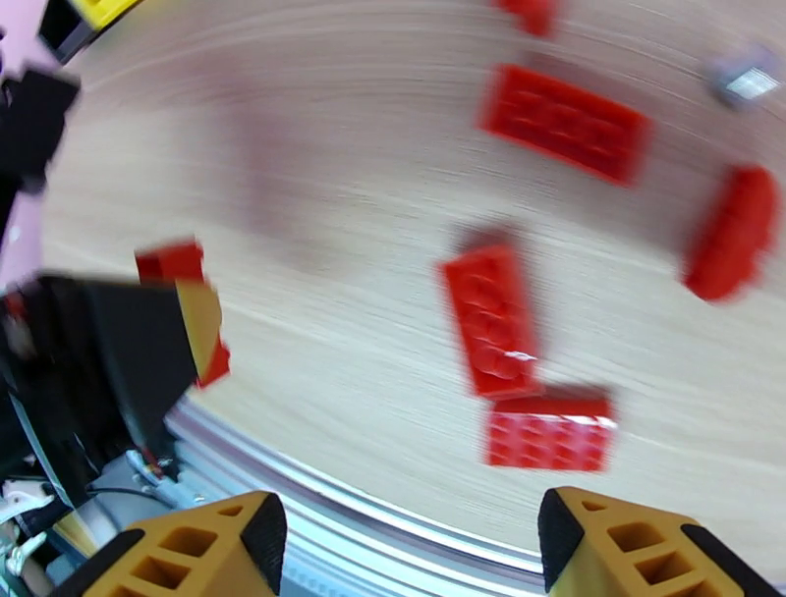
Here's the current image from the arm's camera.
After turning the picture upside down, would the long brick at (491, 318) end up nearer the bottom edge than the square brick at (547, 430)?
Answer: yes
Suppose the photo is turned upside down. Does the long brick at (491, 318) end up nearer the bottom than the square brick at (547, 430)?
Answer: yes
